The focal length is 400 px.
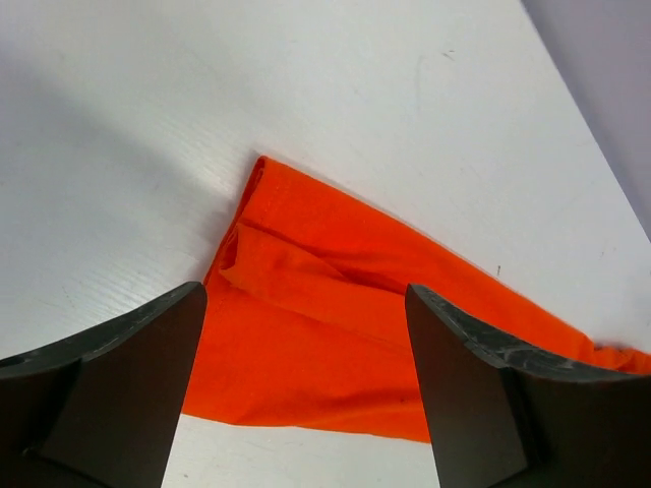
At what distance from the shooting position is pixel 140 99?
0.211 m

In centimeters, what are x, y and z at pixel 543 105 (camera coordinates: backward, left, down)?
(-35.6, -20.4, -12.9)

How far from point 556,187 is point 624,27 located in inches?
5.58

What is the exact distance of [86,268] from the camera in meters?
0.217

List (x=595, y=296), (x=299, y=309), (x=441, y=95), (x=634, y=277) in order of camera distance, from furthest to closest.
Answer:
1. (x=634, y=277)
2. (x=595, y=296)
3. (x=441, y=95)
4. (x=299, y=309)

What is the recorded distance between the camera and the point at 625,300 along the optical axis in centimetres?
50.4

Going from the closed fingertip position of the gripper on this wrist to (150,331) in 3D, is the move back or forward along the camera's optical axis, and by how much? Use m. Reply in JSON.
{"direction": "back", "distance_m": 0.045}

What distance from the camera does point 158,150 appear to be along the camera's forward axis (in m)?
0.221

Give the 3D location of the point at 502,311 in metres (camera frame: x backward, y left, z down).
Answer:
(-0.379, -0.176, 0.061)

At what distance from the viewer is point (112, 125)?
20.8 centimetres

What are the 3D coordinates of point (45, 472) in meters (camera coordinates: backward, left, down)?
(-0.070, 0.048, 0.039)

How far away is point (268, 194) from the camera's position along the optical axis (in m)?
0.239

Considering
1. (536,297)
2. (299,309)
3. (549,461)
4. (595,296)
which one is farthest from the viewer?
(595,296)

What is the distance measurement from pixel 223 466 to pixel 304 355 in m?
0.099

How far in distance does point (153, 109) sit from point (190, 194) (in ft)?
0.164

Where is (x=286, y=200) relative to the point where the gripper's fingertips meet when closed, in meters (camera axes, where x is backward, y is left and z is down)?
(-0.096, 0.014, -0.046)

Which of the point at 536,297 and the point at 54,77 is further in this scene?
the point at 536,297

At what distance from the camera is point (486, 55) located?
1.027 feet

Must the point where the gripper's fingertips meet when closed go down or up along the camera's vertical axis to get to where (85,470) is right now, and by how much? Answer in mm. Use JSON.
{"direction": "down", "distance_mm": 27}

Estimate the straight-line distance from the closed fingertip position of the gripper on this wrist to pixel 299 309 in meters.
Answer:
0.108

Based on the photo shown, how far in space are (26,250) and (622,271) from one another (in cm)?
59.6

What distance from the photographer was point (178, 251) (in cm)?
23.8

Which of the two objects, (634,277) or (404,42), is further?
(634,277)

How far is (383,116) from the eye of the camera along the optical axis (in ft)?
0.926

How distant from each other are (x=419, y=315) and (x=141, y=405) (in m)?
0.085

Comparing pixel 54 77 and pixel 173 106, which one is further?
pixel 173 106

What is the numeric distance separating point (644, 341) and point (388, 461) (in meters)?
0.443
